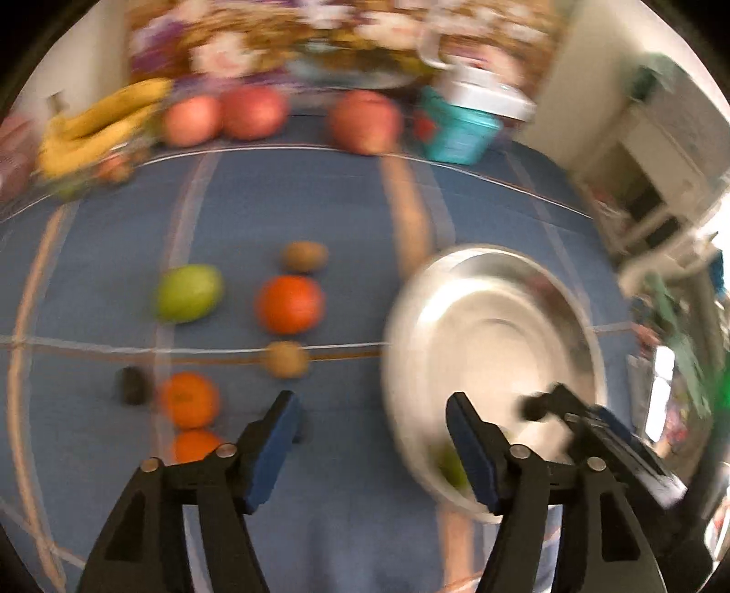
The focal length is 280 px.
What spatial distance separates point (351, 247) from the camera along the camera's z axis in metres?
0.219

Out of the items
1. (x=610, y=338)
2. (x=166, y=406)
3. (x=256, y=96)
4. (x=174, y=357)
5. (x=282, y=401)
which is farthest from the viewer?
(x=610, y=338)

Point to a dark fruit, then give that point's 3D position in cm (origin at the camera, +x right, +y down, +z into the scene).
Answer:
(132, 386), at (-15.4, 4.3, 13.1)

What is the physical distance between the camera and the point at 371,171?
0.844 feet

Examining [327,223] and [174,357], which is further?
[327,223]

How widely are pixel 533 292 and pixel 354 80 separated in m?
0.323

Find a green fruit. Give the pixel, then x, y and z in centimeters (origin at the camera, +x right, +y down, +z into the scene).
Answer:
(190,293), at (-11.4, -1.7, 15.2)

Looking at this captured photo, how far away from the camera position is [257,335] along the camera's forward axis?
180 mm

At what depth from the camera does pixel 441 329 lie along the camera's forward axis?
214 millimetres

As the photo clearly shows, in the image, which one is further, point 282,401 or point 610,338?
point 610,338

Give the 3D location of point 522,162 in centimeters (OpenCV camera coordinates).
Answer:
(26.0, -26.8, 37.1)

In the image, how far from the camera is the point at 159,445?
13.6cm

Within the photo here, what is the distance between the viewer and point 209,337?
17.1 cm

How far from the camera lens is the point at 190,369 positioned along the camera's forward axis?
16.1 cm

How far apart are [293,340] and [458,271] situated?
13.8 cm

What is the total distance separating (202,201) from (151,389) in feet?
0.540

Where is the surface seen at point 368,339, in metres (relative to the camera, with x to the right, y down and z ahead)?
(-0.001, 0.014, 0.198)

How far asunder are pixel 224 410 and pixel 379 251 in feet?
0.545

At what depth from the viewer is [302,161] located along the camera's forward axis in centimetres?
24.5
